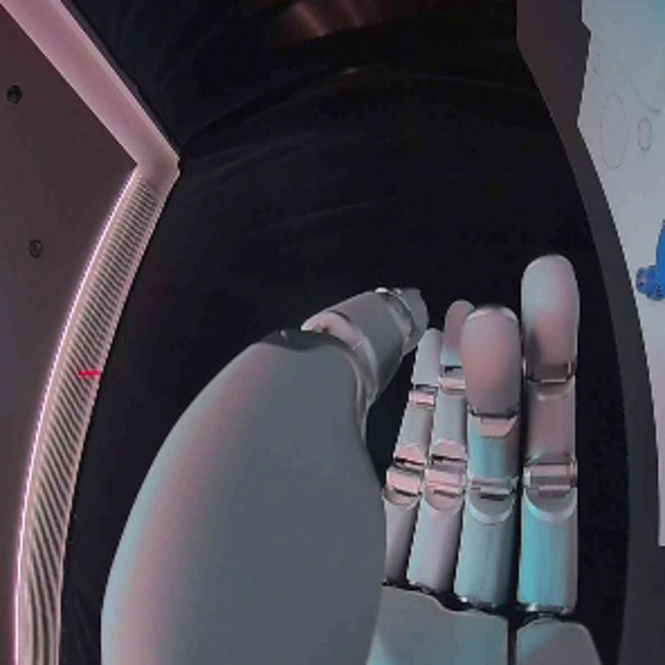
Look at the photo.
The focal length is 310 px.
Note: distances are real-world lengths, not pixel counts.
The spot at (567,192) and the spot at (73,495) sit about 2.219 meters from each other.
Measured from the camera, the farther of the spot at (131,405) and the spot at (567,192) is the spot at (131,405).
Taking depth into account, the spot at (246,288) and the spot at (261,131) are 0.802 meters apart.
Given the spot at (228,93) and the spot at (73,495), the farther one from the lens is the spot at (228,93).
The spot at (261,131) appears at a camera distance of 1.441 meters.
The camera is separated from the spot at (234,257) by 1.136 meters.
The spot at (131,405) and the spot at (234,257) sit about 0.666 meters from each other.
